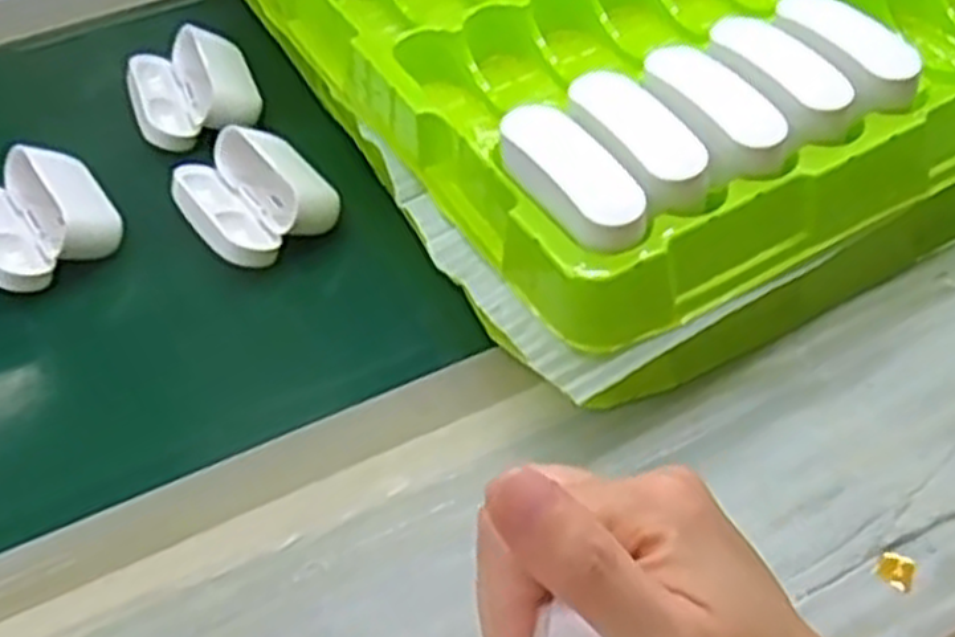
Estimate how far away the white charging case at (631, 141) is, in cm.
36.1
